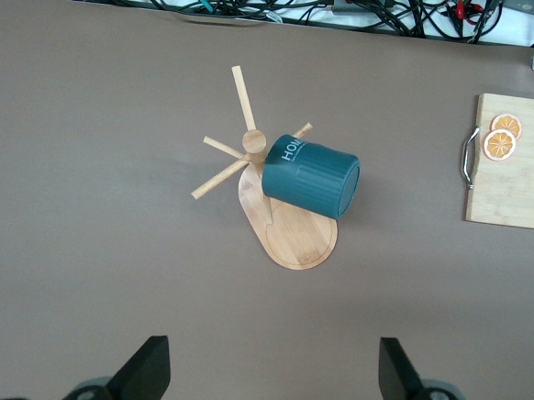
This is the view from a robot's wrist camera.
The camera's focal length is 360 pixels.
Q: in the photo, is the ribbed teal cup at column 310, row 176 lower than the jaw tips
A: No.
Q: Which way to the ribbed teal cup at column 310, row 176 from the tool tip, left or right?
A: It's right for the ribbed teal cup at column 310, row 176.
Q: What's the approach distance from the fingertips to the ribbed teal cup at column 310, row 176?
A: 0.242 metres forward.
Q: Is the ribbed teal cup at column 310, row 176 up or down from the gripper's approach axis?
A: The gripper should go up.
